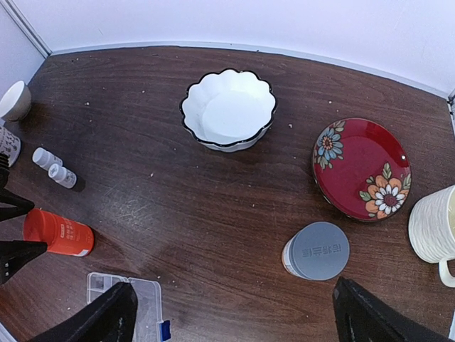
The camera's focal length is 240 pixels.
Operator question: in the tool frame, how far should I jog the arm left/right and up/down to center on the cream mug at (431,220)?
24.9 cm right; 6.1 cm down.
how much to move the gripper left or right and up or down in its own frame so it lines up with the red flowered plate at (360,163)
18.6 cm right; 3.2 cm down.
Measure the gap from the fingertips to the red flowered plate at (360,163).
29.9 cm.
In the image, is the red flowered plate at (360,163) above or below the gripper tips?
Above.
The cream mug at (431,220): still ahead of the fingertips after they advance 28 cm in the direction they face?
No.
